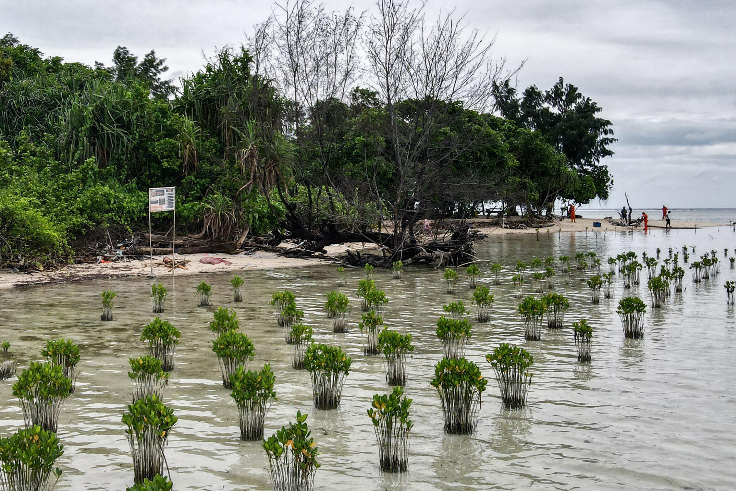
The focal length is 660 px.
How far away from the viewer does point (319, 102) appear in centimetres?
2576

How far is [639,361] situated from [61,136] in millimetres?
22172

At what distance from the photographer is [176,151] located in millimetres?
26092

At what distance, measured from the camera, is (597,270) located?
24608mm

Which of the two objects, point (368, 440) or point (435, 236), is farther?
point (435, 236)

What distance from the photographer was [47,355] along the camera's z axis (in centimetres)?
750

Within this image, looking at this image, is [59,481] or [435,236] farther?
[435,236]

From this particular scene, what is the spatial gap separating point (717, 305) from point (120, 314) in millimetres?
13151

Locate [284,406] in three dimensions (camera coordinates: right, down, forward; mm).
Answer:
(-941, 1814, 7294)

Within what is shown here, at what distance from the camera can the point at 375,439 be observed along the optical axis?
6.32 meters

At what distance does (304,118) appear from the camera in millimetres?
26644

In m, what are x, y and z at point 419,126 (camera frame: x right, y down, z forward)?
(1.80, -4.24, 23.82)

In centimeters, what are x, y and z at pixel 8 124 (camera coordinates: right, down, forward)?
(-1420, -478, 2538)

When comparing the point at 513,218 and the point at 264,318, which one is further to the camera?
the point at 513,218

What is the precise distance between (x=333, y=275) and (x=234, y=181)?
645cm

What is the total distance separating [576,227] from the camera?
6345 centimetres

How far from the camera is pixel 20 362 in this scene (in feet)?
29.3

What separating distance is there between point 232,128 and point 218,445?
22345 millimetres

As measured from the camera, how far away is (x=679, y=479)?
552cm

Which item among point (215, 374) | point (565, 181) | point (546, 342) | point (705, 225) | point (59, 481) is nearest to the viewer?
point (59, 481)

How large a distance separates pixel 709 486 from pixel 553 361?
4284 mm

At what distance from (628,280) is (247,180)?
14.7m

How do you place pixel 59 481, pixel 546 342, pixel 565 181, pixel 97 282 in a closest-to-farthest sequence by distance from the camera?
pixel 59 481 < pixel 546 342 < pixel 97 282 < pixel 565 181
